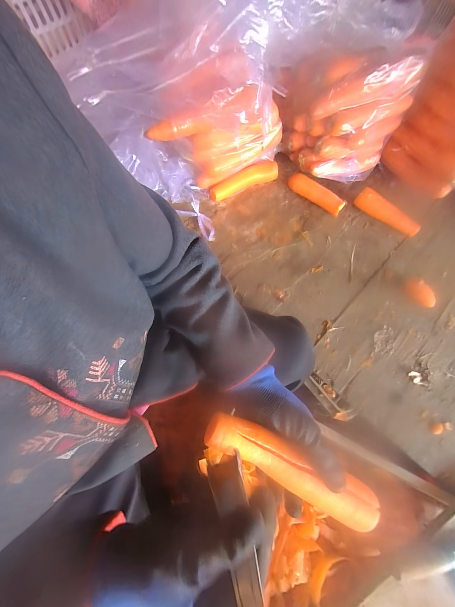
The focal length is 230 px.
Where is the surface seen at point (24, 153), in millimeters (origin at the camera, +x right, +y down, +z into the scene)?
(-112, -82, 127)

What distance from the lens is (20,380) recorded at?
15.9 cm

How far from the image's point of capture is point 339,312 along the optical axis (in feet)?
1.723

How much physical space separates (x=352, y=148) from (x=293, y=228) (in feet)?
0.733

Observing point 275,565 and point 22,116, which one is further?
point 275,565

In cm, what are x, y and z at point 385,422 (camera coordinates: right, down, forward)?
(30.5, 22.9, 44.7)

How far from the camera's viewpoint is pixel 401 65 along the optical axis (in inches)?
17.77

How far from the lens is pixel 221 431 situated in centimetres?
24.1

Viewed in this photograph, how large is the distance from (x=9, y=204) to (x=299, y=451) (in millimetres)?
317

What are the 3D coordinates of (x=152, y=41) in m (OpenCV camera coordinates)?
(-0.138, -0.484, 0.427)

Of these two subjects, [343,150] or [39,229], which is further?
[343,150]

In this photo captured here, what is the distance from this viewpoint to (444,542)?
1.183ft

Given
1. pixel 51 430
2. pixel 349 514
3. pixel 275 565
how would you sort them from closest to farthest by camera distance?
pixel 51 430, pixel 349 514, pixel 275 565

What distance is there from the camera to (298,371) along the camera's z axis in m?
0.385

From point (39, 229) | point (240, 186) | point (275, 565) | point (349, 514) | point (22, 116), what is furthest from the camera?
point (240, 186)

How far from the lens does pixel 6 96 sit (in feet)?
0.389

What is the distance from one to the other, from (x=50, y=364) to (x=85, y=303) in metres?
0.058

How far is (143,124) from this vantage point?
0.451 m

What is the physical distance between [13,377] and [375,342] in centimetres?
57.6

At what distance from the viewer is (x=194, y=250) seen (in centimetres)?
29.9

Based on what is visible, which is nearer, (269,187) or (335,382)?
(335,382)

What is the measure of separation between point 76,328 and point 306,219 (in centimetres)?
60.5

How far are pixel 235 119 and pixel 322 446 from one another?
536mm
